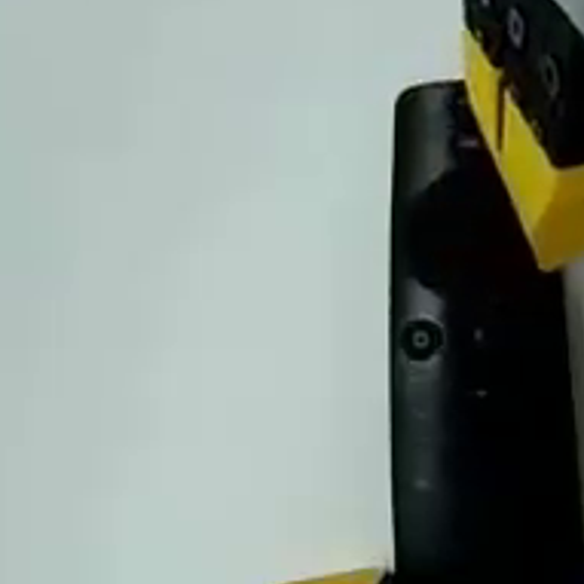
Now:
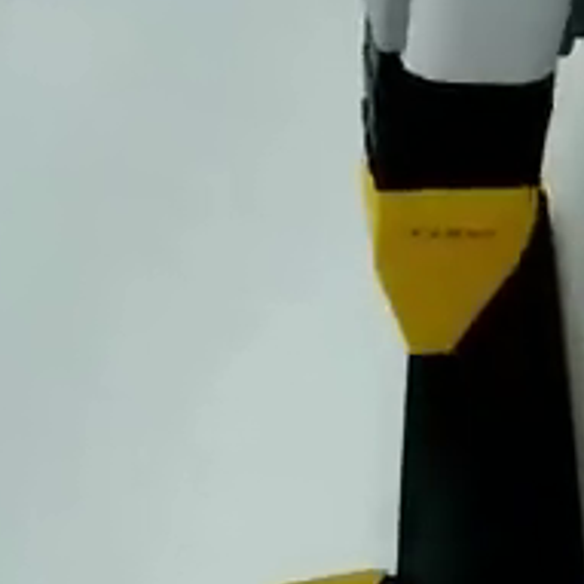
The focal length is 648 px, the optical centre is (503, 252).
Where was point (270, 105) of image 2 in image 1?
[205, 0]
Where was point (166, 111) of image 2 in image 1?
[91, 19]
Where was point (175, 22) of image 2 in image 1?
out of view
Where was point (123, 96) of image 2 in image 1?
[45, 3]
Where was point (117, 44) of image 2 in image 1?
out of view
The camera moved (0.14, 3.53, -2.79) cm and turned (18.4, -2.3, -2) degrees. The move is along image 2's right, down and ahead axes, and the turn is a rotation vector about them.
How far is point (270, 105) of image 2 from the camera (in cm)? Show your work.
Match in image 1: (205, 0)
Lens distortion: too large to triangulate
Depth by eye: about 24.5 cm
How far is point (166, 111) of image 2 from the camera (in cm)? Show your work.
Match in image 1: (91, 19)
Lens distortion: too large to triangulate
Depth by eye: about 24.9 cm
